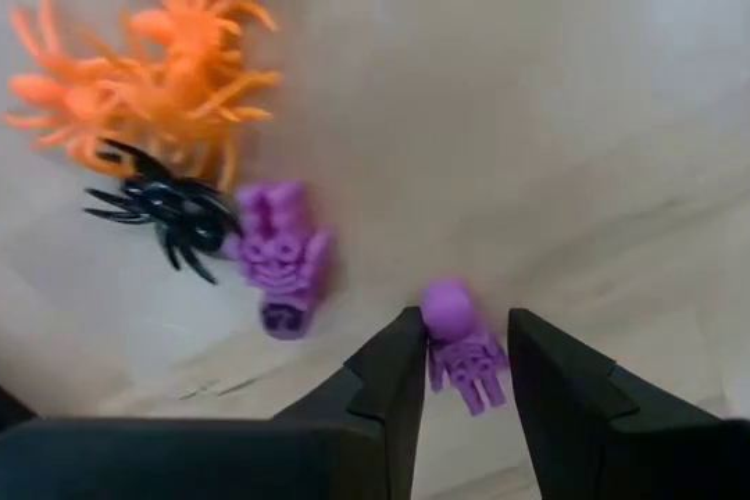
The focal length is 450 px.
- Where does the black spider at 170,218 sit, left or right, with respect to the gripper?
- left
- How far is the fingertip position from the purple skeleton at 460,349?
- approximately 1.0 centimeters
